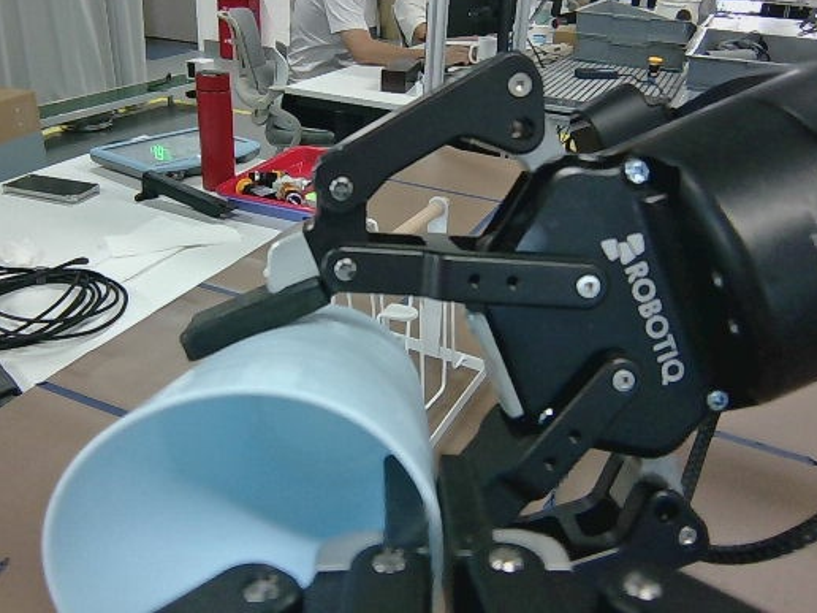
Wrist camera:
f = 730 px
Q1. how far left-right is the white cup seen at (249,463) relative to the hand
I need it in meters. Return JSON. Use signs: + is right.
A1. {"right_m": -0.049}

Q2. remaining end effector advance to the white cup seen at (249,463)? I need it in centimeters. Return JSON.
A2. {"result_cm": 3.7}

